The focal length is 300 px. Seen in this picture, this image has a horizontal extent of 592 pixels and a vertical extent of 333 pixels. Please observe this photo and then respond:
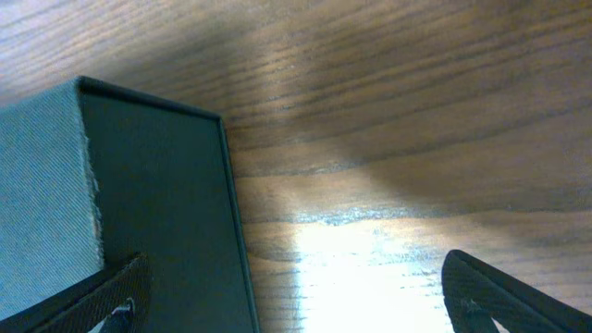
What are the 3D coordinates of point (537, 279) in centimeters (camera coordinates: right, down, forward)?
(9.7, 4.5, 11.8)

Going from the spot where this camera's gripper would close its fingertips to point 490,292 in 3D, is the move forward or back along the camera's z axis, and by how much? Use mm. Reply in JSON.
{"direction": "back", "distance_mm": 25}

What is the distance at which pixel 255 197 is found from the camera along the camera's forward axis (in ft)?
0.520

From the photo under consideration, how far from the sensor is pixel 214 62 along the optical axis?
0.545 ft

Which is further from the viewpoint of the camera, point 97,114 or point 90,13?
point 90,13

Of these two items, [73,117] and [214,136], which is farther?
[214,136]

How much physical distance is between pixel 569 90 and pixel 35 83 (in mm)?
313

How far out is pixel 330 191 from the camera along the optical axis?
0.145 metres

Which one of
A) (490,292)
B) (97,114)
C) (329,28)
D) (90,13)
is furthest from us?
(90,13)

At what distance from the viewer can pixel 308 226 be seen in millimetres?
149

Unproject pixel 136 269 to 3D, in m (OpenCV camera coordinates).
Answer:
(-0.046, 0.031, 0.088)

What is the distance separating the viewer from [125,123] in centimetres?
10.5

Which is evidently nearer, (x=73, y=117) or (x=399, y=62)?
(x=73, y=117)

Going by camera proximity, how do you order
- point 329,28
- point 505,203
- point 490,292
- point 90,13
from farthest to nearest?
point 90,13, point 329,28, point 505,203, point 490,292

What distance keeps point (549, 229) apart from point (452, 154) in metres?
0.045

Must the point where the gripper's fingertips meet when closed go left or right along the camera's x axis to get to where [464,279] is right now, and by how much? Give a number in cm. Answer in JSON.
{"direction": "right", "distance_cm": 4.7}

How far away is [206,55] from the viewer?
0.168 meters

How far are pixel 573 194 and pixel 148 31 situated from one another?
8.91 inches

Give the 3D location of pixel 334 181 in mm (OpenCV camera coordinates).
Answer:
(20, 8, 144)

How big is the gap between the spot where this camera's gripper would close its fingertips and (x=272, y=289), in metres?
0.069

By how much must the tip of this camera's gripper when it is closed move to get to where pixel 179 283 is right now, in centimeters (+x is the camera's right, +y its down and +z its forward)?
(-4.4, 1.1, 2.1)

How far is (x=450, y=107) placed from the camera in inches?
5.02

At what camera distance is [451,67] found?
0.127 meters

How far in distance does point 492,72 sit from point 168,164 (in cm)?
13.7

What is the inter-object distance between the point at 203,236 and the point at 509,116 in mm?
138

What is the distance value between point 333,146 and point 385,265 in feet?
0.196

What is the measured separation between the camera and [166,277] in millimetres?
111
